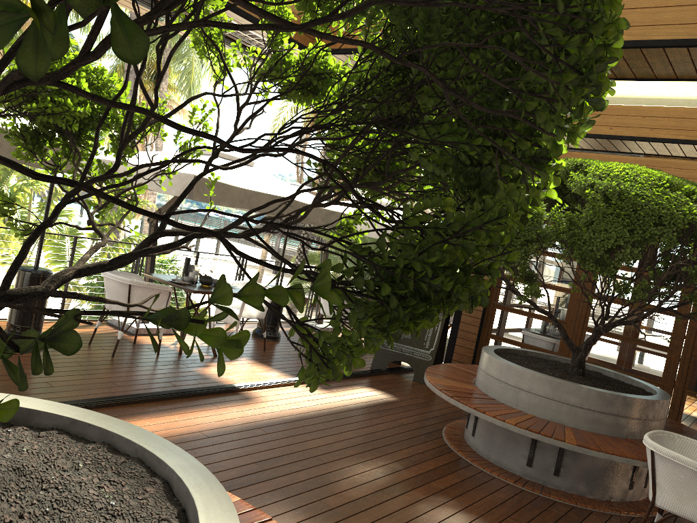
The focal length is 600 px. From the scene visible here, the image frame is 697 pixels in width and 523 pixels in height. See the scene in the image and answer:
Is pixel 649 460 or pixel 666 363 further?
pixel 666 363

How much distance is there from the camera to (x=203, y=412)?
4853 millimetres

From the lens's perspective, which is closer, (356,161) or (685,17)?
(356,161)

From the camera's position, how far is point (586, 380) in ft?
16.8

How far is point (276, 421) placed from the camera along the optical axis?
4.99m

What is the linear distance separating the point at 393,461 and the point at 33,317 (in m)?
3.58

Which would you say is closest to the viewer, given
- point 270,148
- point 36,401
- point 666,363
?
point 270,148

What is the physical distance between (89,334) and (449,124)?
6.31m

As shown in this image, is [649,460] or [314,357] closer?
[314,357]

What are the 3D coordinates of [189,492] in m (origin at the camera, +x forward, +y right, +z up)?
(1.68, -0.44, -0.68)

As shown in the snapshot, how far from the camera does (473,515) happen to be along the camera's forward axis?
13.0 feet

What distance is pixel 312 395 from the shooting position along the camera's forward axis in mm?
5995

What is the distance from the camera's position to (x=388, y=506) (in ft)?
12.5

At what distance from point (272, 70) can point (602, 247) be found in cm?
283

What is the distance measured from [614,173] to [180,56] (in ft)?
82.8

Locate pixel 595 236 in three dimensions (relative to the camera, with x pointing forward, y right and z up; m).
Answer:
(4.11, 1.68, 0.09)

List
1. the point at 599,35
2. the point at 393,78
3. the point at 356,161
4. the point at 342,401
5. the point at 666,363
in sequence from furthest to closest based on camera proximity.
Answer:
the point at 666,363, the point at 342,401, the point at 356,161, the point at 393,78, the point at 599,35

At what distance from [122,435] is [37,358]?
1757 mm

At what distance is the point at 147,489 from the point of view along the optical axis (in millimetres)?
1726

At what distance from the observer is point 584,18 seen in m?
0.71

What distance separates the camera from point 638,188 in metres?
4.28

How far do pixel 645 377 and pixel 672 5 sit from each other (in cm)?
567

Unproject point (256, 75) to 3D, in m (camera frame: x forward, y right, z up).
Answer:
(2.13, -0.32, 0.62)
